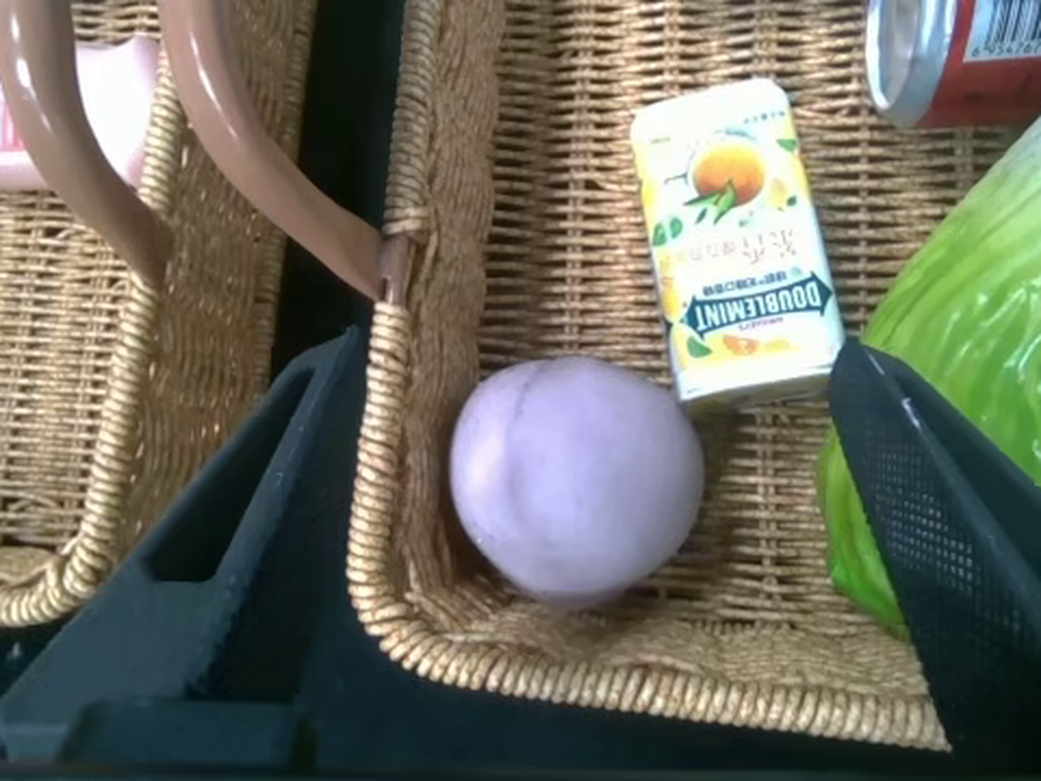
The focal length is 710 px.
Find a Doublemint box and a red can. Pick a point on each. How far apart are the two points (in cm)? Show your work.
Doublemint box: pixel (736, 239), depth ≈ 17.6 cm
Red can: pixel (983, 44), depth ≈ 16.7 cm
Gap in the image plane ≈ 7.3 cm
Depth gap = 17.6 − 16.7 = 0.9 cm
Straight-line distance = √(gap in the image plane² + depth gap²) = √(7.3² + 0.9²) = 7.4 cm
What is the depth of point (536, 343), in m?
0.227
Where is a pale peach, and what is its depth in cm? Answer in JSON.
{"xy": [575, 478], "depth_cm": 17.0}
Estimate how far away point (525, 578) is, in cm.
17.5
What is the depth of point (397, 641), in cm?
15.7
